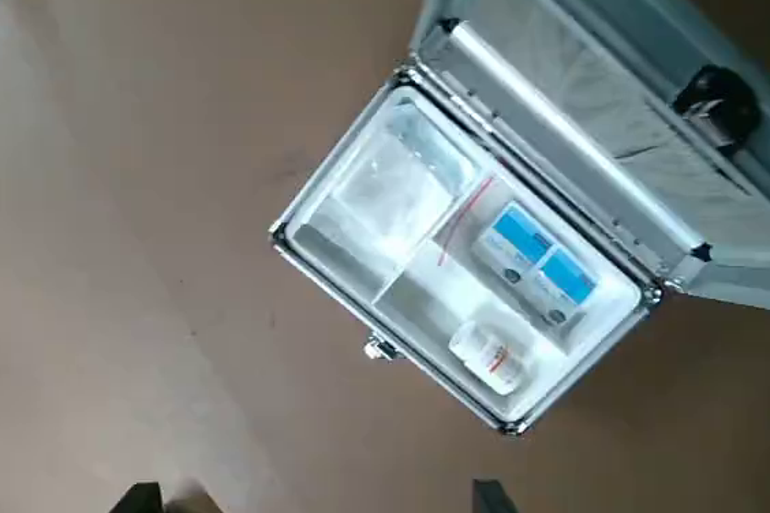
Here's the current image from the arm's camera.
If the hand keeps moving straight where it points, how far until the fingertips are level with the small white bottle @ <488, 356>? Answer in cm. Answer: 25.7 cm
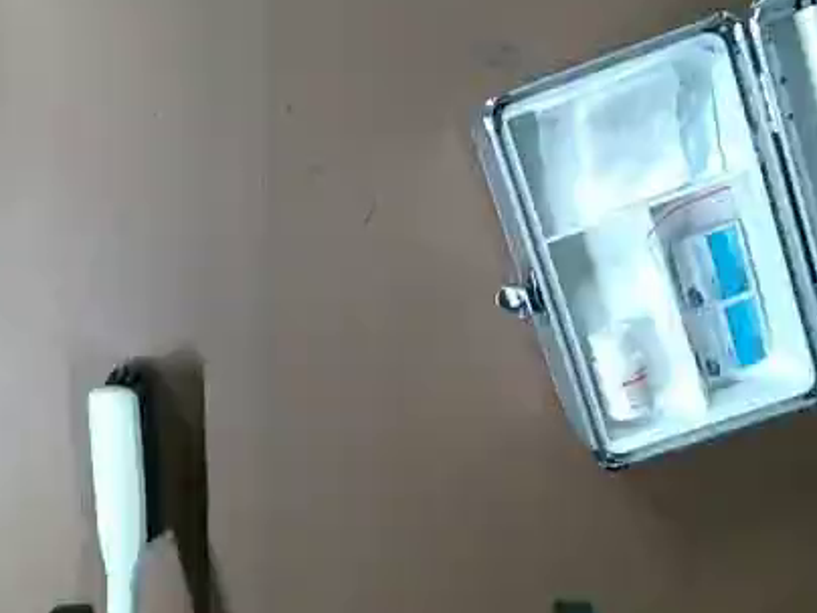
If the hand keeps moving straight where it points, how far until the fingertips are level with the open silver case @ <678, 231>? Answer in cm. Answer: 36.1 cm
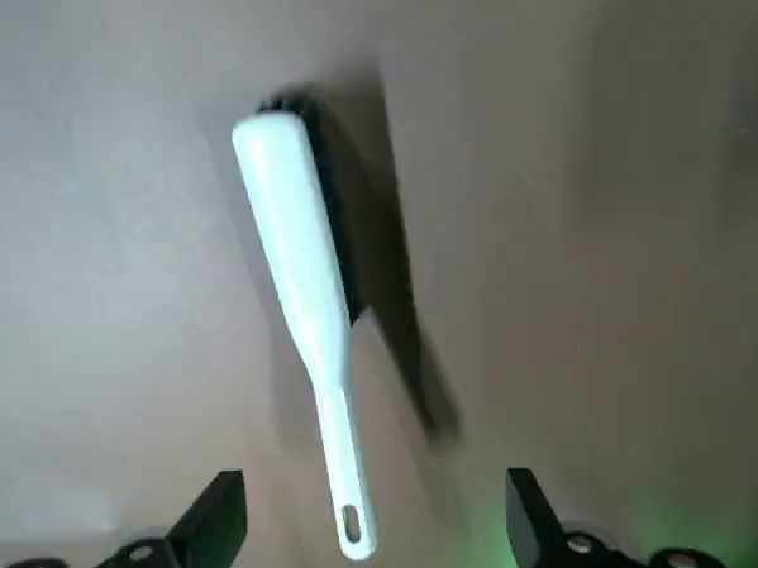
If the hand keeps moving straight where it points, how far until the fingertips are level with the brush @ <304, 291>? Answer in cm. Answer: 12.1 cm
